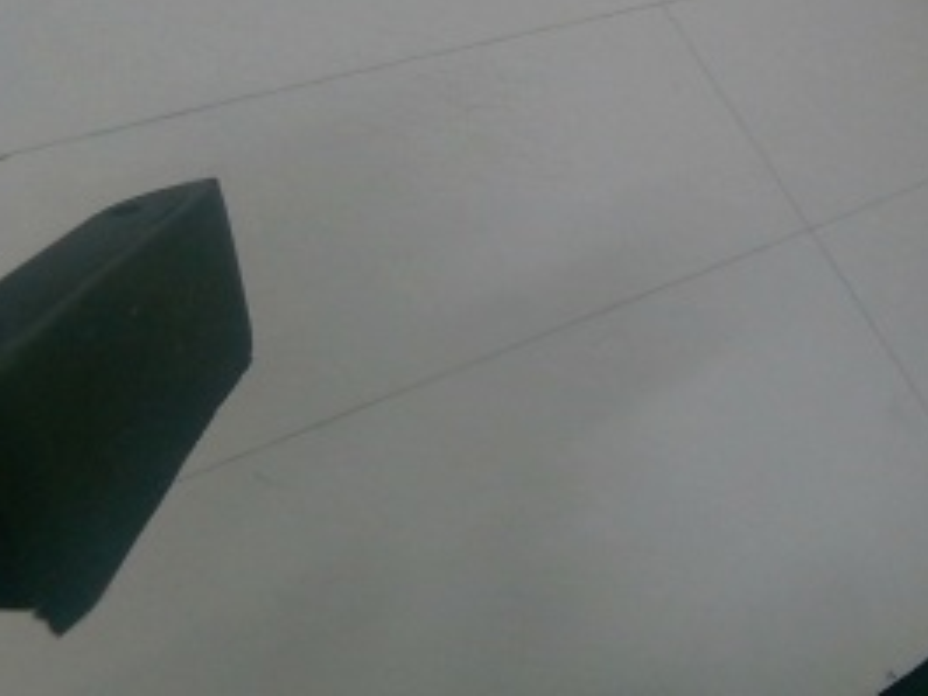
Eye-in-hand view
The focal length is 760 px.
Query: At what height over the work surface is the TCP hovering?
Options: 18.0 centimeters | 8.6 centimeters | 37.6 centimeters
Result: 8.6 centimeters
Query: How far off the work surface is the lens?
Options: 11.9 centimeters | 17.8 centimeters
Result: 17.8 centimeters
